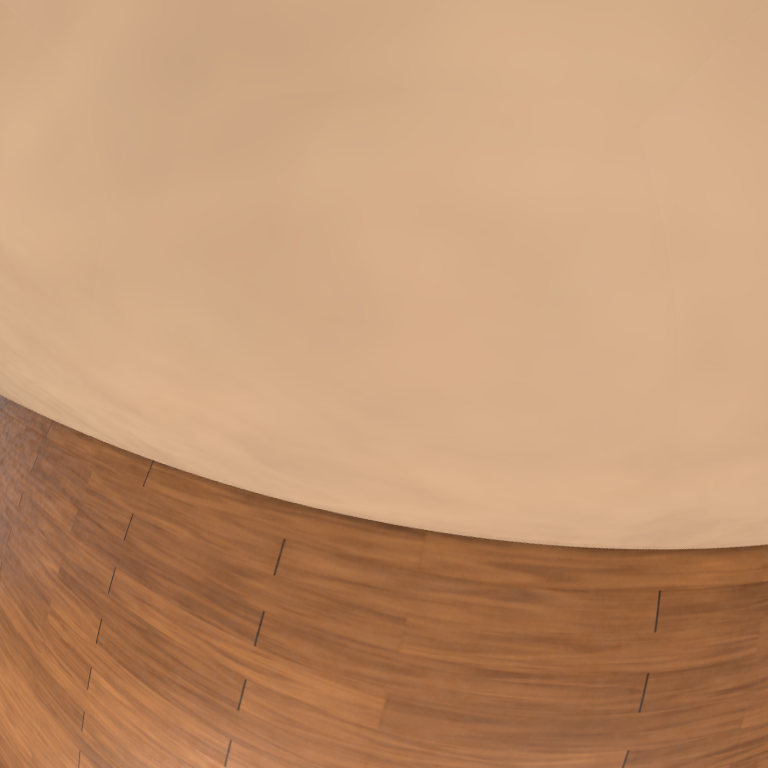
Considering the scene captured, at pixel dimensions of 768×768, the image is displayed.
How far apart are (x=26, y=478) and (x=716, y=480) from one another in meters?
3.30

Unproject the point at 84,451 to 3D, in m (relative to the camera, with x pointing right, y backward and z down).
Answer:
(-1.751, -1.685, 0.395)

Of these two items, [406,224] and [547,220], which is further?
[406,224]

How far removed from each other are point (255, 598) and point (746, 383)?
55.52 inches

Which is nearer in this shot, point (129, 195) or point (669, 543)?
point (129, 195)

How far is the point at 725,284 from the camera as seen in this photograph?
170mm

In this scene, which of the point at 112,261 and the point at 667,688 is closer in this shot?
the point at 112,261

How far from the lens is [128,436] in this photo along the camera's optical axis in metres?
1.19

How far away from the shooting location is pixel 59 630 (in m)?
1.10

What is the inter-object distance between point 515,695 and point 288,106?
1.33 metres

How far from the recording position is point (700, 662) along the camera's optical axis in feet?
2.15

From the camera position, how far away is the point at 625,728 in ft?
2.05

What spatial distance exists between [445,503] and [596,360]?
0.58m

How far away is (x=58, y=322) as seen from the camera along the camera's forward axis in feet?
1.53

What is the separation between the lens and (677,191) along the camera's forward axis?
138 millimetres

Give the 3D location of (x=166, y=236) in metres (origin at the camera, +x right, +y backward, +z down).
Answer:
(-0.181, -0.260, -0.123)

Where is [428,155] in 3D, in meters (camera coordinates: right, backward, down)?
(0.023, -0.171, -0.119)

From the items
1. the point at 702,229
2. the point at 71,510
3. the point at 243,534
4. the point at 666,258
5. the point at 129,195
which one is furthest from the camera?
the point at 71,510

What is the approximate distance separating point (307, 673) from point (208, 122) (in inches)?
53.42

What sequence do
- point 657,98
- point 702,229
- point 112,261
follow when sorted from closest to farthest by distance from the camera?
point 657,98
point 702,229
point 112,261

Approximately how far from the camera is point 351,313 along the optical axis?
302 millimetres

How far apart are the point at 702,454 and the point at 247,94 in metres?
0.58

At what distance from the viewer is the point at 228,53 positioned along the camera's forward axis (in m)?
0.13
